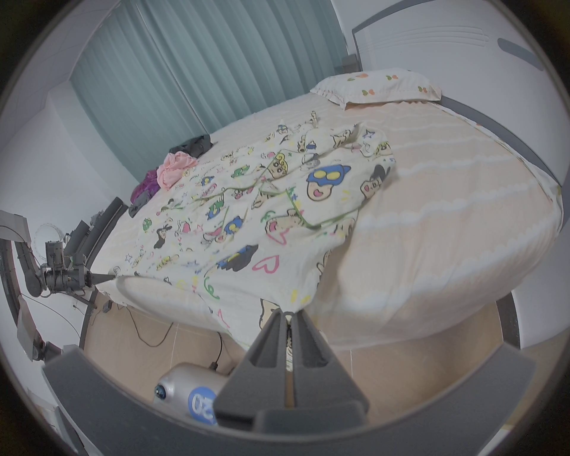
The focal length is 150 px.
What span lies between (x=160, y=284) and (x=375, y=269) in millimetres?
310

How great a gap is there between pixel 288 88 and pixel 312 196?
1.644 m

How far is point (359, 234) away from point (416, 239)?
6.0 cm

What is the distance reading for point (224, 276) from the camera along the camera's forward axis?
120mm

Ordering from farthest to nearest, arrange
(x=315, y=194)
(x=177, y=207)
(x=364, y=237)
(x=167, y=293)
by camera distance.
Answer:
(x=177, y=207)
(x=167, y=293)
(x=315, y=194)
(x=364, y=237)

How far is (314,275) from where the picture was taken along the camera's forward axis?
0.103 meters

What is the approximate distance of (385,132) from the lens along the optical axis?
25.2 centimetres

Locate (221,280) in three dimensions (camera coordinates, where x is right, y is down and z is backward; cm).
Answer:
(-5.3, 4.4, -11.9)

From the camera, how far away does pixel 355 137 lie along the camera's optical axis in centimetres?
24.1

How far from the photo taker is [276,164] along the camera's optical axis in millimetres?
261

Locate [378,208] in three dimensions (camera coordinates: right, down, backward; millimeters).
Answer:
(104, -21, -153)

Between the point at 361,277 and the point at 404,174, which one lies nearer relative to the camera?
the point at 361,277

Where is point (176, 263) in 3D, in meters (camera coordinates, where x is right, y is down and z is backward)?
(-0.162, 0.053, -0.199)

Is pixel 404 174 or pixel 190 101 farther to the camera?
pixel 190 101

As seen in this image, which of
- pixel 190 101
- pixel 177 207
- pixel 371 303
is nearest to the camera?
pixel 371 303

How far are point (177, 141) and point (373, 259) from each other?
7.338 feet

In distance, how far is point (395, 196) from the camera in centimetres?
15.7

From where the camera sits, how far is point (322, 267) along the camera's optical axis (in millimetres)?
112

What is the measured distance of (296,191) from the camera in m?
0.177

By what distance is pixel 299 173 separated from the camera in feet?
0.807

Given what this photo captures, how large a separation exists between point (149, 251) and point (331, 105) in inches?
29.63

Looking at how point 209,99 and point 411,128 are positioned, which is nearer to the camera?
point 411,128

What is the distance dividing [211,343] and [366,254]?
718 millimetres
